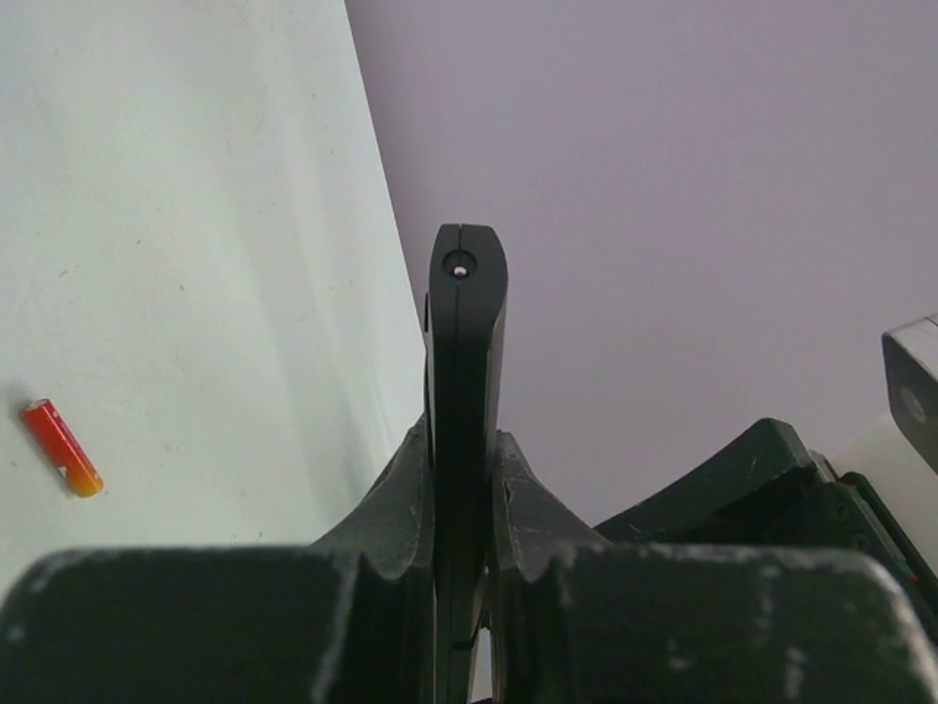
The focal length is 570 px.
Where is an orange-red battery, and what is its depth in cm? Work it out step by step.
Pixel: (40, 417)
Edges: (31, 404), (93, 495)
Span in the image = sqrt((93 - 31)^2 + (495 - 404)^2) = 110 px
Physical span ≈ 4.3 cm
Depth = focal length * physical span / span in the image = 570 * 4.3 / 110 = 22.3 cm
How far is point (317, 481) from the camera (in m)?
0.419
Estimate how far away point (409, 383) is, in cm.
64.3
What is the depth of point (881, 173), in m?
0.611
